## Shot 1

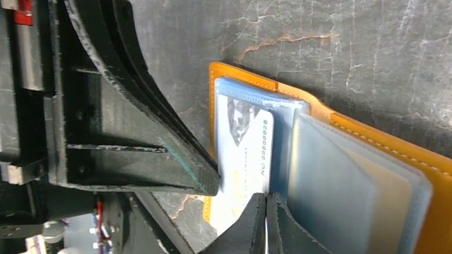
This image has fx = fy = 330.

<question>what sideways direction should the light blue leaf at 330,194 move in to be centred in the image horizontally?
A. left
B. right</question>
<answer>A. left</answer>
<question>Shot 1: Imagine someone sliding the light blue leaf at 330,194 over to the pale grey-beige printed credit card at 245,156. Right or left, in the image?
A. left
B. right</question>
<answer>A. left</answer>
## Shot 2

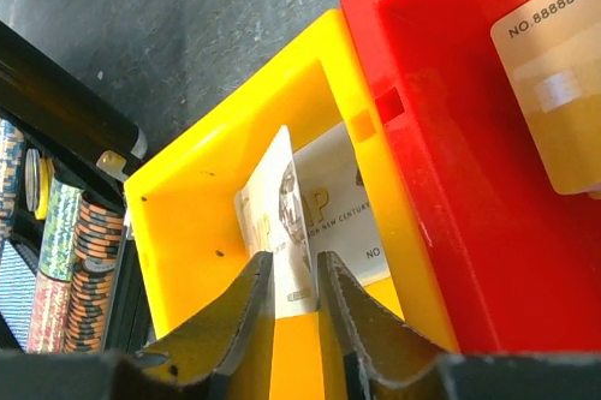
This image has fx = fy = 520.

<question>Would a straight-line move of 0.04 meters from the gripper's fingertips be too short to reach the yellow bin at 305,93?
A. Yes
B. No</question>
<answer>A. Yes</answer>
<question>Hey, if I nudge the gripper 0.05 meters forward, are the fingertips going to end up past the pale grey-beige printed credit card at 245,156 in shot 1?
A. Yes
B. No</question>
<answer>A. Yes</answer>
